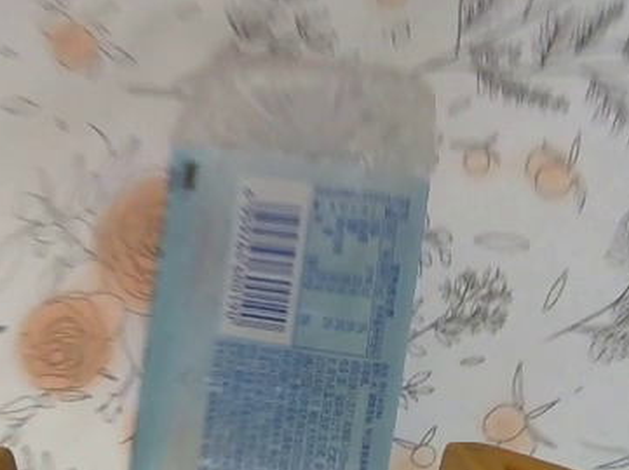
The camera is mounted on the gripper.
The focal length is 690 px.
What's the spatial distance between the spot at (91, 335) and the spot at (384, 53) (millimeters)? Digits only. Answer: 115
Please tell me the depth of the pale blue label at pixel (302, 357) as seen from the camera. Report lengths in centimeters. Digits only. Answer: 13.7
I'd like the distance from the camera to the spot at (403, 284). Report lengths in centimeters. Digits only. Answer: 14.2
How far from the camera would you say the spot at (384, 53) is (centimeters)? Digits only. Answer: 19.6
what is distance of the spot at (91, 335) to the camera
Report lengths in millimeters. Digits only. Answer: 191
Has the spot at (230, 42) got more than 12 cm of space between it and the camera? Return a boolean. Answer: true
